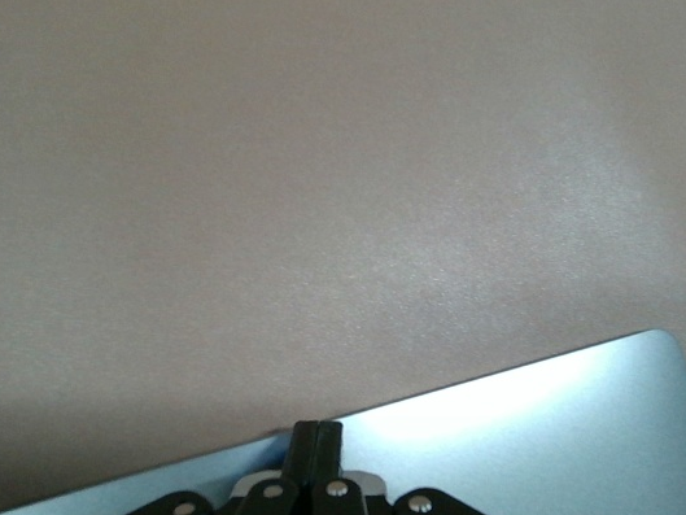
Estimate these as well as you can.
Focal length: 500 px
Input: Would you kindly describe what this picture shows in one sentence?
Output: A dark gripper with round metal fasteners is at the bottom of the view, in front of a shiny silvery panel with a rounded corner, with a plain beige-brown surface filling the rest.
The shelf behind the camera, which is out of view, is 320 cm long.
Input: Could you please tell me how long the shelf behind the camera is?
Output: The shelf behind the camera is 320 cm long.
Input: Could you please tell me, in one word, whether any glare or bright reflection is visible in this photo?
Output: Yes
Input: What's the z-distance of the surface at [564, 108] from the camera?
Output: Roughly 8.4 in
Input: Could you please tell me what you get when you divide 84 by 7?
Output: It is 12
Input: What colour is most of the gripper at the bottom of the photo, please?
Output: Mostly black
